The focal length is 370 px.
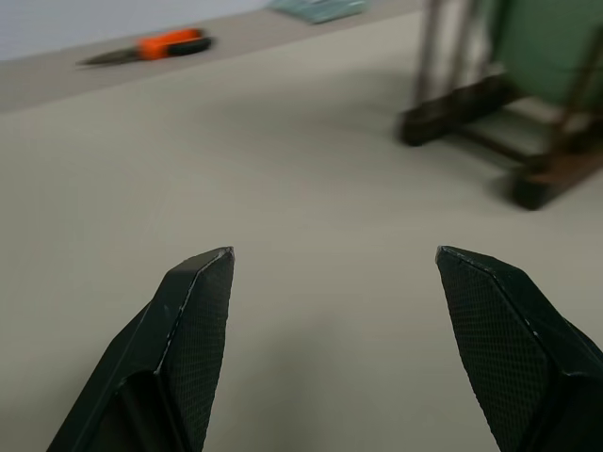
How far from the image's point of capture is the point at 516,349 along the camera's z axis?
6.6 cm

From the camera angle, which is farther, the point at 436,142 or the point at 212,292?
the point at 436,142

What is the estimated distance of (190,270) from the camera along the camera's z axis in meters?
0.078

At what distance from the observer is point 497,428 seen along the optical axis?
0.238 feet

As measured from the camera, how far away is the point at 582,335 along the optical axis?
0.204 ft

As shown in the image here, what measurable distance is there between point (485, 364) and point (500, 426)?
11mm

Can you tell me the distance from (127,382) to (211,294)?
2.8cm

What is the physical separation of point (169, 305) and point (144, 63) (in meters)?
0.485

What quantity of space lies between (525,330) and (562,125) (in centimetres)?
18.3

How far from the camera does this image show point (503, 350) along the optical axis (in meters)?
0.070

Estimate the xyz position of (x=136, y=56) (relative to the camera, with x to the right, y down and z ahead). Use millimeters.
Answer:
(-209, -216, 467)

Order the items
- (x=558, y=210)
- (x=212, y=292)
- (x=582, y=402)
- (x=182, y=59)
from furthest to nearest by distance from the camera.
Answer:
(x=182, y=59)
(x=558, y=210)
(x=212, y=292)
(x=582, y=402)

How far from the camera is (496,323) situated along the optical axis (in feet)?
0.237

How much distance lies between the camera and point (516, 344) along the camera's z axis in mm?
66

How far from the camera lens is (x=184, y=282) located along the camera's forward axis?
2.88 inches

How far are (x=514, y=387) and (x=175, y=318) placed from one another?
0.203 ft

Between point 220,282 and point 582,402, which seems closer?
point 582,402

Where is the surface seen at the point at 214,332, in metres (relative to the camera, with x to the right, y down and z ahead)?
(-0.019, 0.023, 0.081)

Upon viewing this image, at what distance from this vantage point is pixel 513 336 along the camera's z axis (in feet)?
0.218

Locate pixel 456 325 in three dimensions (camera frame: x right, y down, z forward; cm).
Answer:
(3.9, 2.5, 9.4)

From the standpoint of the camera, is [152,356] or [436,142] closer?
[152,356]

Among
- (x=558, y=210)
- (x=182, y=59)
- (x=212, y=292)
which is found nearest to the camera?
(x=212, y=292)

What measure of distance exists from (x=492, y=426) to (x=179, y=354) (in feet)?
0.209
